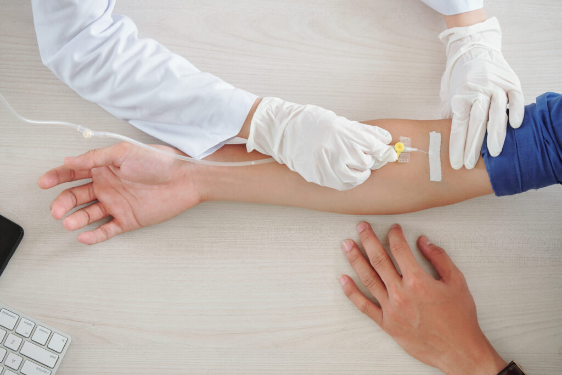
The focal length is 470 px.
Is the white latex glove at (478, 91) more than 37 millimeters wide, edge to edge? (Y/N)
Y
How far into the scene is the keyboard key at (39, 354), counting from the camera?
535 millimeters
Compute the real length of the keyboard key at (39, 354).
43 millimeters
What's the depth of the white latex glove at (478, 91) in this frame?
533 millimeters
